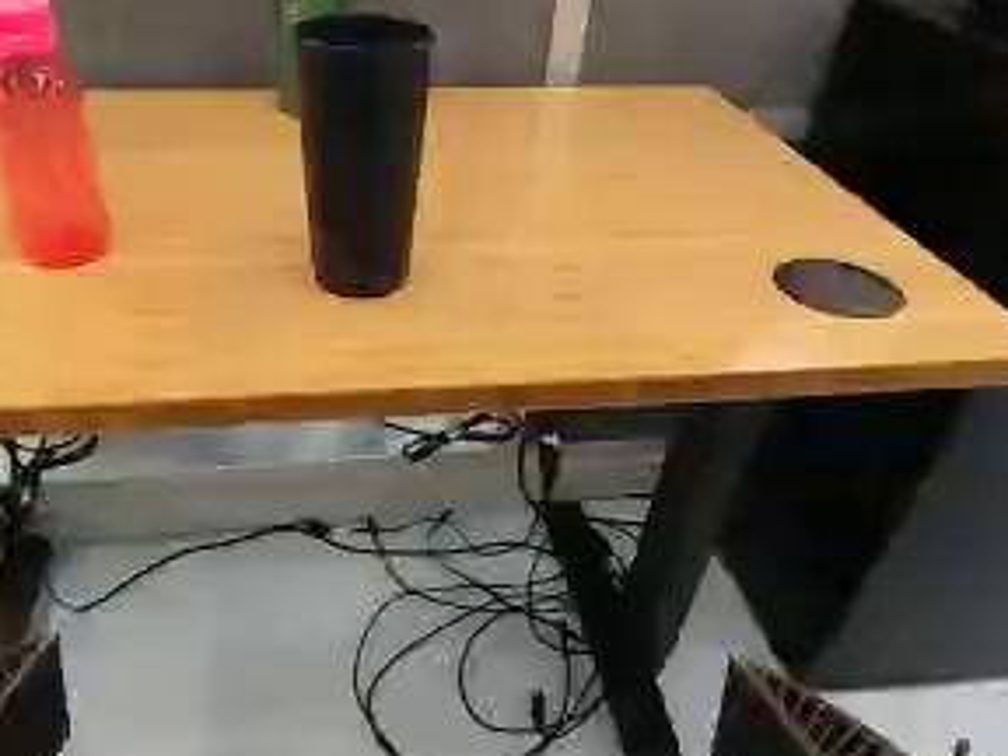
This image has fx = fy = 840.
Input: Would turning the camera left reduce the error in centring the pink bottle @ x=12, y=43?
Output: Yes
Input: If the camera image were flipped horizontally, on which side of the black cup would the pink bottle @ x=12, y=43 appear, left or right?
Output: Right
